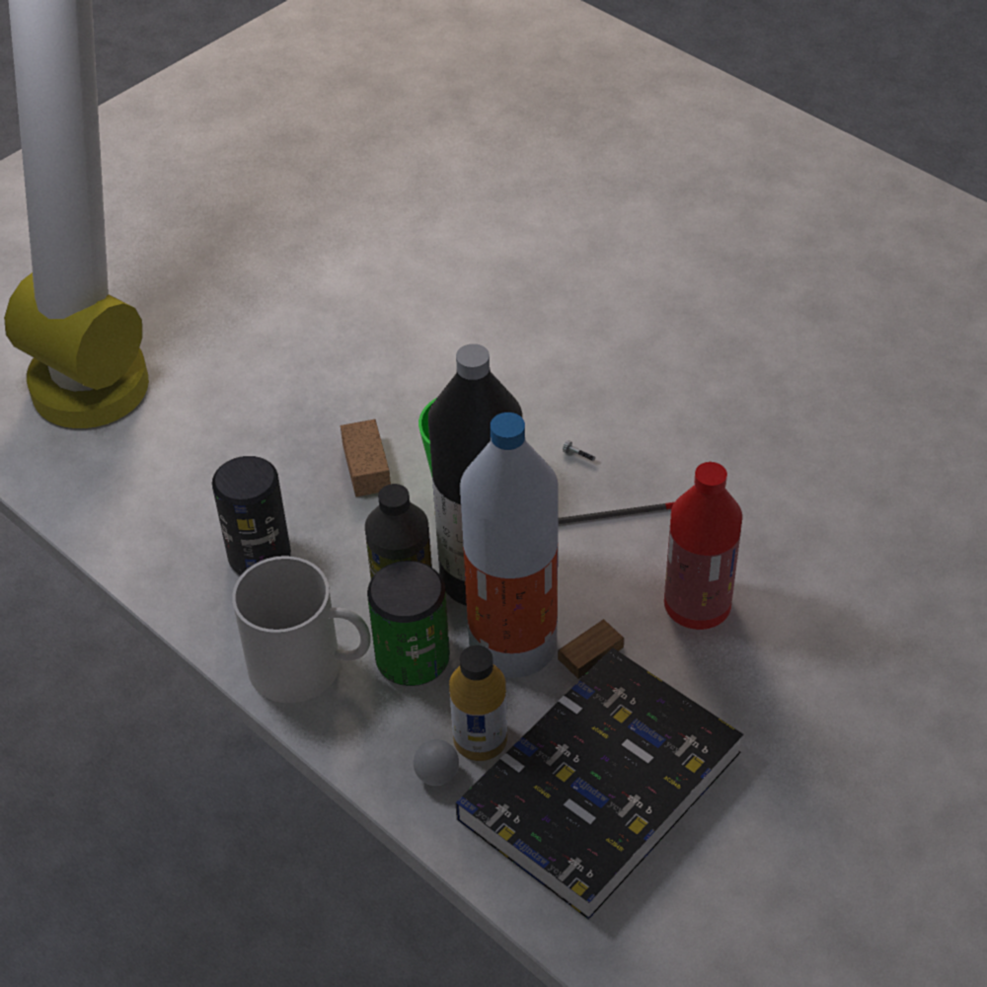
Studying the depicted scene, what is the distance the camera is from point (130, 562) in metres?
1.815

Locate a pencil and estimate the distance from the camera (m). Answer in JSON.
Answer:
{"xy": [615, 513], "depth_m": 1.836}

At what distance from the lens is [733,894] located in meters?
1.543

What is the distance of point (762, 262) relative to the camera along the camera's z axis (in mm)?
2106

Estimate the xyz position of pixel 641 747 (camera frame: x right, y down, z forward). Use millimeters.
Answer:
(136, 235, 1612)

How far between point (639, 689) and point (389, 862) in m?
1.072

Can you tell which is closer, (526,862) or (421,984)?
(526,862)

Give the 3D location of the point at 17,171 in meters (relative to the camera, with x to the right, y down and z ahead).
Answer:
(-0.617, -0.418, 2.258)

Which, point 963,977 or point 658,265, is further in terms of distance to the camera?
point 658,265

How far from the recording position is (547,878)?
154.4cm

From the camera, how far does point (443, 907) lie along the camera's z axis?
256.6cm

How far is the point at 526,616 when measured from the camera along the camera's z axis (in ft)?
5.364

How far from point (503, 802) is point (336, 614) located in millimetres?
238

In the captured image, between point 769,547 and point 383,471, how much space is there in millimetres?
413

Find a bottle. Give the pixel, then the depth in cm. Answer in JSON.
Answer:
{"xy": [511, 550], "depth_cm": 156.0}

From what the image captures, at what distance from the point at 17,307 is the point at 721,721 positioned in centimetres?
87.8

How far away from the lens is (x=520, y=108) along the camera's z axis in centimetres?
232.4

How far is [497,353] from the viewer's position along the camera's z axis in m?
2.010

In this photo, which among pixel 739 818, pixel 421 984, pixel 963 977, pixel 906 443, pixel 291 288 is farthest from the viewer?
pixel 421 984
